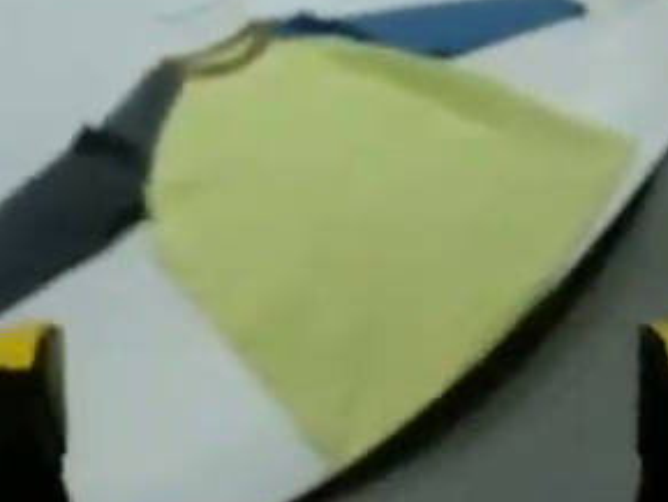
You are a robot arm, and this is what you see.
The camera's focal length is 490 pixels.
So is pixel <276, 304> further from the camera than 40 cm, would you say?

nope

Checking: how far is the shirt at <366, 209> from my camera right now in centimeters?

36.8 cm

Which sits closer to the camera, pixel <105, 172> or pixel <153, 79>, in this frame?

pixel <105, 172>

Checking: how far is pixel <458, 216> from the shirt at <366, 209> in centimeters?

7.0 cm

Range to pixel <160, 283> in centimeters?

33.8 cm

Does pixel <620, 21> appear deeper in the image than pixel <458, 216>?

yep

